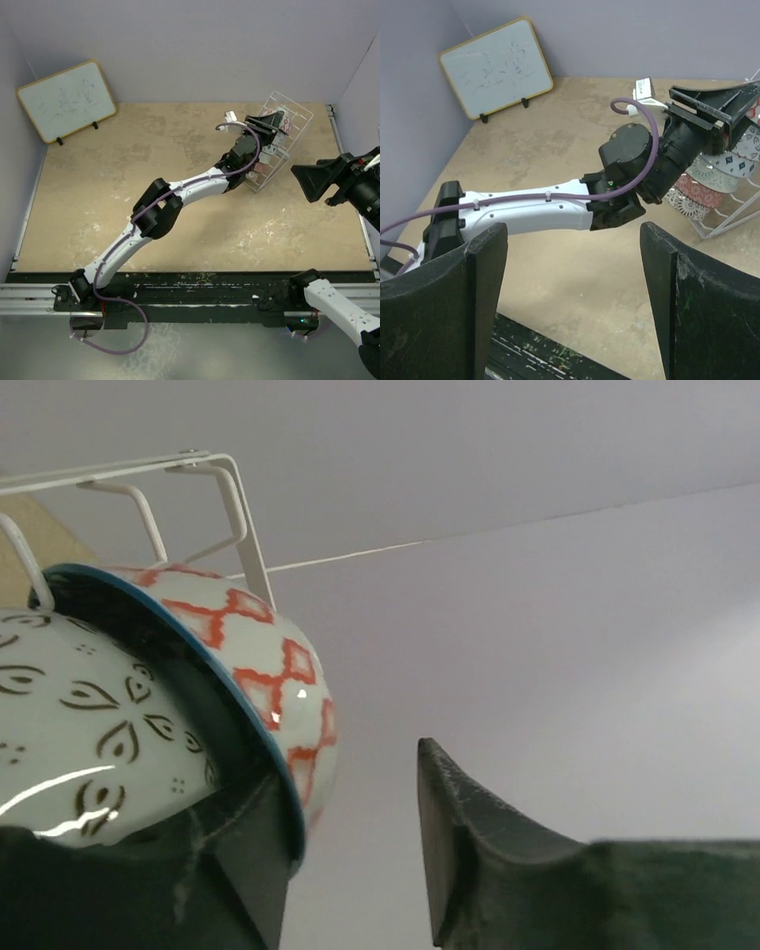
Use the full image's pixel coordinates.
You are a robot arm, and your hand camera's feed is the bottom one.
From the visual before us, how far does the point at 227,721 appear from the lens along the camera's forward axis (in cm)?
11.6

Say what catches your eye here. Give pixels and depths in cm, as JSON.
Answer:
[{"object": "white leaf-patterned bowl", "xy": [84, 725], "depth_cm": 8.9}, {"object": "blue-rimmed red-diamond bowl", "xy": [279, 671], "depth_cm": 11.7}, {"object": "dish rack", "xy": [232, 493], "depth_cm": 18.6}]

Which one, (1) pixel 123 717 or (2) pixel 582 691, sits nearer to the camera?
(1) pixel 123 717

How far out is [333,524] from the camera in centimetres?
50.9

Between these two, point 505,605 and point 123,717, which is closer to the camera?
point 123,717

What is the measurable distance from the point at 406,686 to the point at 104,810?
42.5cm

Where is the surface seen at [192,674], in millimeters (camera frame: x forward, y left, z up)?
(116, 49, -1)

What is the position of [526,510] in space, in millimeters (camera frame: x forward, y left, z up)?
(544, -166, 188)

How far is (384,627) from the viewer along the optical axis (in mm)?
528

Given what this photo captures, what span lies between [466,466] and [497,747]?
288 millimetres

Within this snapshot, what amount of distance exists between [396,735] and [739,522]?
1.624 feet

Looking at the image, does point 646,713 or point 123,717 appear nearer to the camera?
point 123,717

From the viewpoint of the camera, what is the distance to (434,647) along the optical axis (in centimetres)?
51.8

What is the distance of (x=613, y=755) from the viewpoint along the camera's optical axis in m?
0.469

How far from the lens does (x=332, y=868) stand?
442 millimetres

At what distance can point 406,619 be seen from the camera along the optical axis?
53.1 cm

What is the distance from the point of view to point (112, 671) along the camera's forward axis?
10.2 centimetres

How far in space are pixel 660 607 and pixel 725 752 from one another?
169mm
